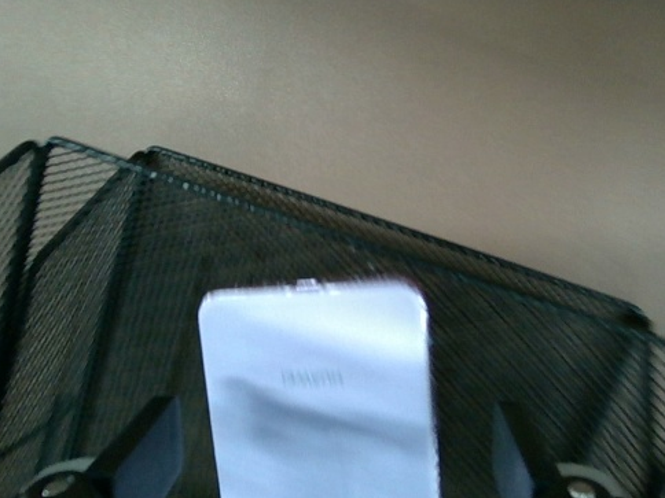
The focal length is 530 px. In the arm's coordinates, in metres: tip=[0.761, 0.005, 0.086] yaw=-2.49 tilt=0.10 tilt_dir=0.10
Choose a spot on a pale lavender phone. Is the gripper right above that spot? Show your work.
Pale lavender phone: at (320, 425)
Spot straight below the gripper: (344, 408)
Offset right in the image ≈ -0.008 m
Offset up in the image ≈ -0.006 m
Image right, in the arm's axes = (cos(yaw), sin(yaw)) = (cos(-2.49), sin(-2.49)) = (-0.795, -0.606)
Image up, in the arm's axes = (-sin(yaw), cos(yaw)) = (0.606, -0.795)
Move = offset right * image right + offset up * image up = -0.008 * (-0.795, -0.606) + (-0.006) * (0.606, -0.795) = (0.003, 0.010) m
Goal = tip + move = (0.761, 0.005) + (0.003, 0.010) = (0.764, 0.015) m
Length of the move = sqrt(0.003^2 + 0.010^2) = 0.010 m
Lined up (within 0.02 m)? 0.010 < 0.02, so yes
